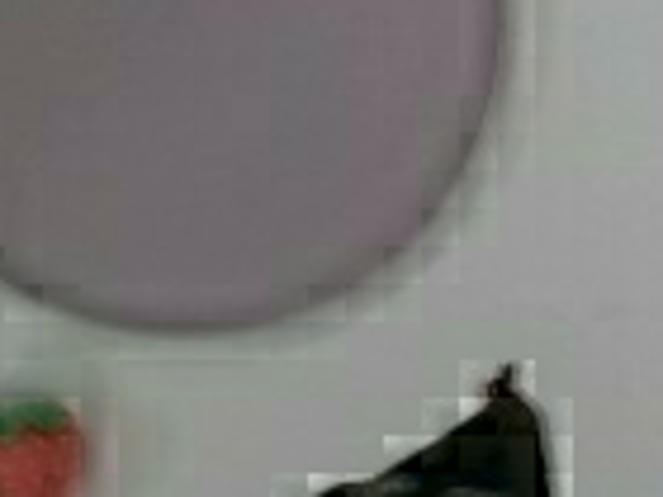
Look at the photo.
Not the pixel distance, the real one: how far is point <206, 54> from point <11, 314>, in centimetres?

11.4

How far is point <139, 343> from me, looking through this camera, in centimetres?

52.2

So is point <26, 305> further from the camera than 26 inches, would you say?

No

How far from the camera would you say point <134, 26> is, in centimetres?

50.5

